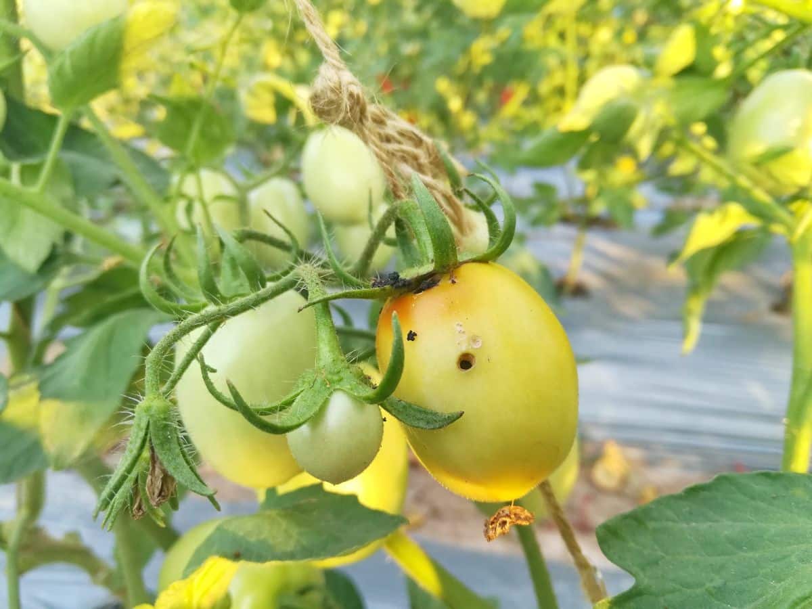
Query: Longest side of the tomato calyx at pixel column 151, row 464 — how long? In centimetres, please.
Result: Approx. 3.0 cm.
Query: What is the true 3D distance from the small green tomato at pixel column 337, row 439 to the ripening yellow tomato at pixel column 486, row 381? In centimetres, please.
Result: Approx. 3.5 cm.
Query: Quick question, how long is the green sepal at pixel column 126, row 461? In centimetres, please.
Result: Approx. 2.6 cm.
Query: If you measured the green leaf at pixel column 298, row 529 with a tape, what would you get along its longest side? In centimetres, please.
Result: Approx. 5.9 cm.
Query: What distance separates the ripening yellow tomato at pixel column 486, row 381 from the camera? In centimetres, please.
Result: Approx. 19.0 cm.
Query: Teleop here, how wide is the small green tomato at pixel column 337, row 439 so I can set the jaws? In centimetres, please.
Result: Approx. 2.0 cm.
